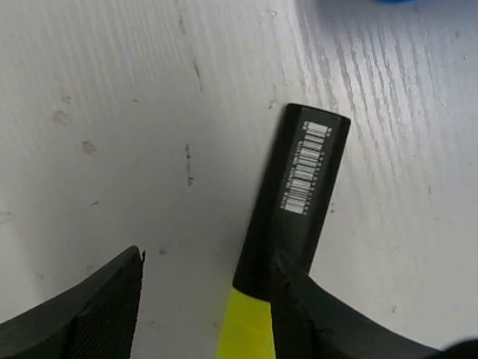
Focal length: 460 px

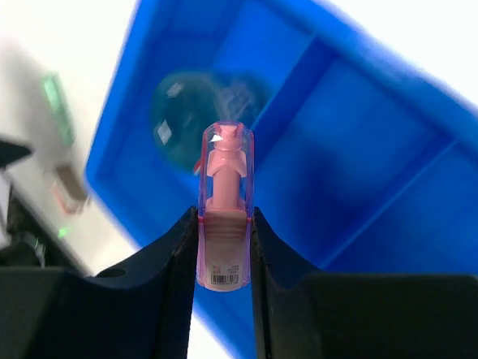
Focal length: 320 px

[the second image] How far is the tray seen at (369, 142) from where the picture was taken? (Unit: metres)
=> About 0.204 m.
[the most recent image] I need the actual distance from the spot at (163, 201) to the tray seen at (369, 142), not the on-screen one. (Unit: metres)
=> About 0.174 m.
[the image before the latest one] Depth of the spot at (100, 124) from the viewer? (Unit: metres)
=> About 0.177 m.
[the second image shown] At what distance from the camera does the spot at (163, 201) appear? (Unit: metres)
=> About 0.280 m.
